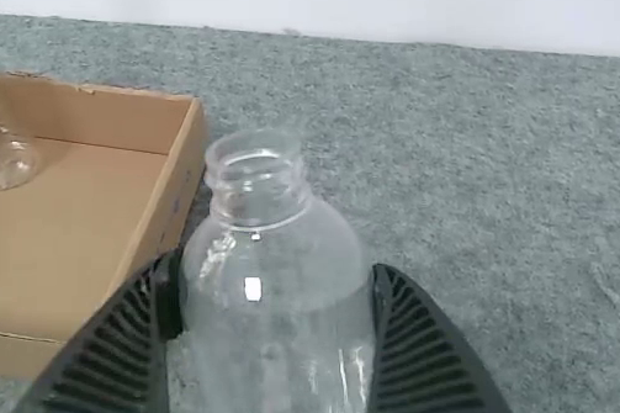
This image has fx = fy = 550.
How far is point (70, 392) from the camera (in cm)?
8.7
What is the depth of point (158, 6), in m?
0.431
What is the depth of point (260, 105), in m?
0.373
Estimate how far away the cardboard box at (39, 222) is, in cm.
29.3
